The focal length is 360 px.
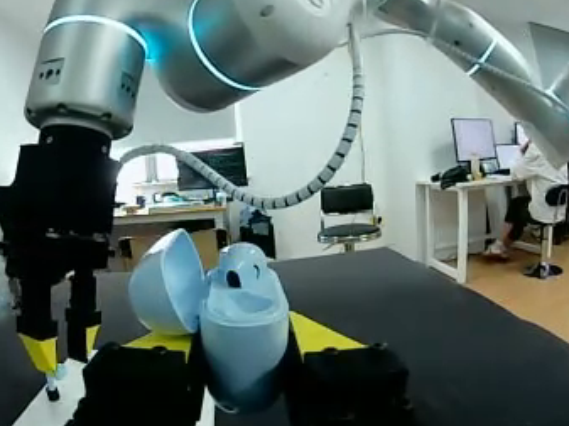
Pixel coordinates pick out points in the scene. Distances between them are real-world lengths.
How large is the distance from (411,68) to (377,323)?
9.339ft

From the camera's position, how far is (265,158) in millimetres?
2829

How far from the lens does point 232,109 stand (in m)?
2.799

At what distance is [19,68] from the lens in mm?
2245

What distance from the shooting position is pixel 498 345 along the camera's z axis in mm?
290

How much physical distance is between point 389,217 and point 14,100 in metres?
3.333

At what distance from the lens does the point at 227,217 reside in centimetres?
259.2

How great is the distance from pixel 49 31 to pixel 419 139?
288.7 cm

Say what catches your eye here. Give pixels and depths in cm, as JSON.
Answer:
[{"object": "pale blue earbud case", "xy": [240, 333], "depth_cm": 9.0}]

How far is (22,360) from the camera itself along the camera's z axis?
0.957 feet

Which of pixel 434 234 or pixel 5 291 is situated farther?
pixel 434 234

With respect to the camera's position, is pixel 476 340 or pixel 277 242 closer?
pixel 476 340

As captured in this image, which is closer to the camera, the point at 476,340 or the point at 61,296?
the point at 476,340

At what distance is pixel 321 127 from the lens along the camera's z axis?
9.399 ft

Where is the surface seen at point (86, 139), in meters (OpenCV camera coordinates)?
(-0.144, -0.052, 0.228)

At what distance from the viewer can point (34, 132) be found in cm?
255.2

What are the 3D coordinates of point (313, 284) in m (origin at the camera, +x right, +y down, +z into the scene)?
(0.046, 0.113, 0.553)

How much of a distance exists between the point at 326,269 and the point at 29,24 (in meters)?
3.349
